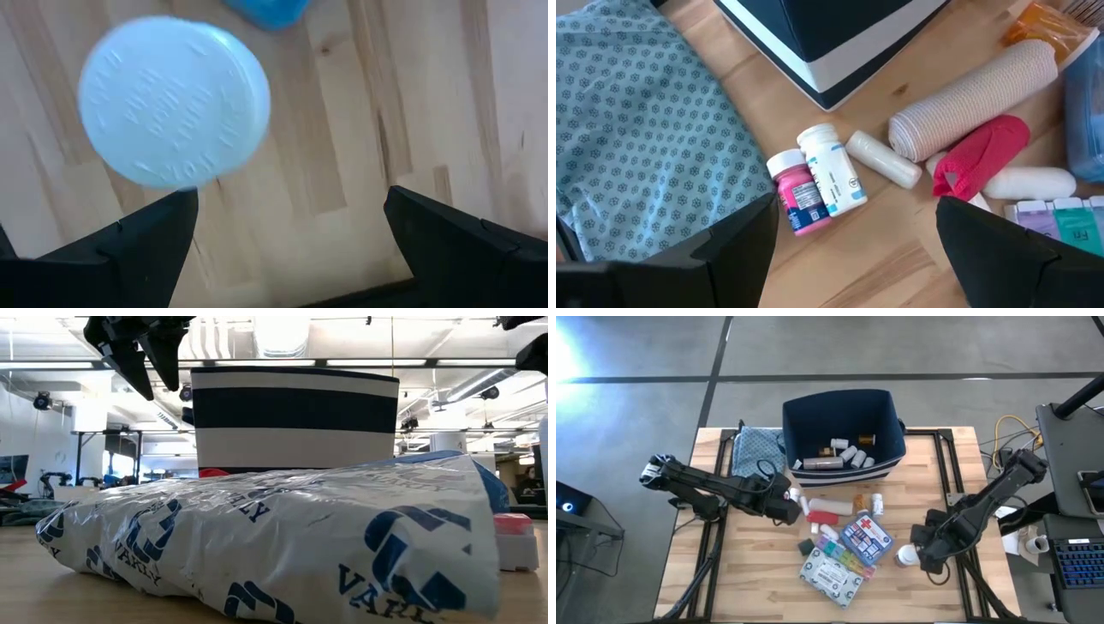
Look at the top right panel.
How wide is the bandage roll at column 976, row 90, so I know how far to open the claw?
1.9 in
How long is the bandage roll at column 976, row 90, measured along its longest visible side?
6.9 in
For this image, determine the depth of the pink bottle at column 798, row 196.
10.2 in
